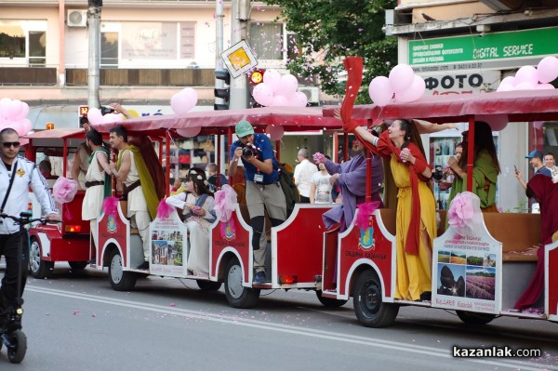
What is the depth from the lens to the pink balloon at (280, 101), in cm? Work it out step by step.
Opposite edges: (271, 102), (288, 102)
Physical size across the line of sight ≈ 21.2 cm
Size in the image = 288 − 271 = 17 px
Focal length ≈ 1150 px
Depth = focal length × physical size / size in the image = 1150 × 21.2 / 17 = 1434.1 cm
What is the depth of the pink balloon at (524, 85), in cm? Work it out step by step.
Opposite edges: (515, 86), (536, 85)
Physical size across the line of sight ≈ 22.8 cm
Size in the image = √((536 − 515)² + (86 − 85)²) = 21 px
Depth = focal length × physical size / size in the image = 1150 × 22.8 / 21 = 1248.6 cm
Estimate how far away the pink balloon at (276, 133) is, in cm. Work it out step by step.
Opposite edges: (265, 131), (284, 131)
Physical size across the line of sight ≈ 23.0 cm
Size in the image = 284 − 265 = 19 px
Depth = focal length × physical size / size in the image = 1150 × 23.0 / 19 = 1392.1 cm
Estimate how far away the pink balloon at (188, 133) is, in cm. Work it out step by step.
Opposite edges: (176, 132), (201, 129)
Physical size across the line of sight ≈ 32.0 cm
Size in the image = √((201 − 176)² + (132 − 129)²) = 25 px
Depth = focal length × physical size / size in the image = 1150 × 32.0 / 25 = 1472.0 cm
